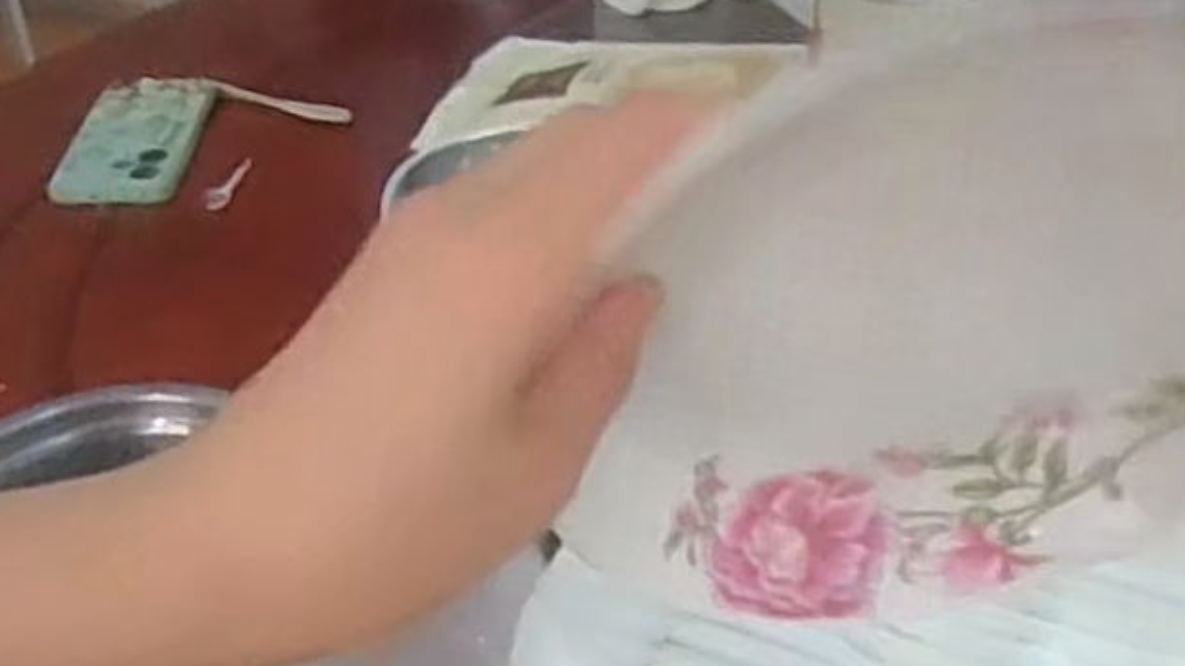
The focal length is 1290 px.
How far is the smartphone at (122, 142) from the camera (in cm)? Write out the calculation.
Edge pixels: (48, 198), (219, 94)
True size across the line of sight ~ 13.8 cm
Size in pixels = sqrt((219 - 48)**2 + (198 - 94)**2) = 200 px
Depth = focal length * true size / size in pixels = 1290 * 13.8 / 200 = 89.0 cm
